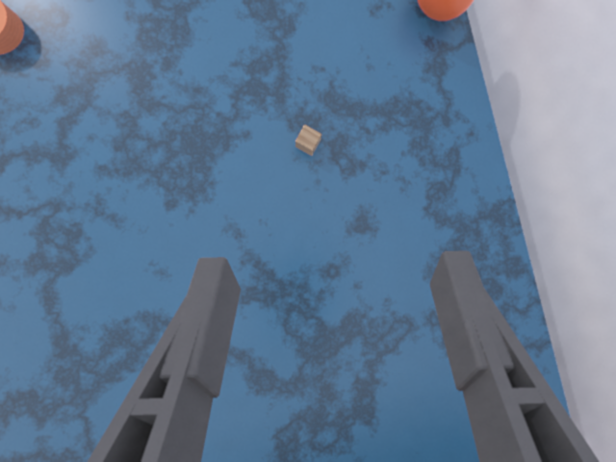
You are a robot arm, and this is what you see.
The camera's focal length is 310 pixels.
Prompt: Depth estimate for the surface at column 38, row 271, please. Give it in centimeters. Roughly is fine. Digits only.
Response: 33

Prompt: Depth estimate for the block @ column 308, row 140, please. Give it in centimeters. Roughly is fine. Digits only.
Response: 33

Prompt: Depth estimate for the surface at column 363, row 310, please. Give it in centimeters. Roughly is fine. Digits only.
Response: 34

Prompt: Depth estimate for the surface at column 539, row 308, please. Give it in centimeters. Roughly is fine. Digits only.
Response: 35

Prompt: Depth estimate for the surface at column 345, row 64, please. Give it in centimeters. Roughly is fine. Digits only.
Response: 35

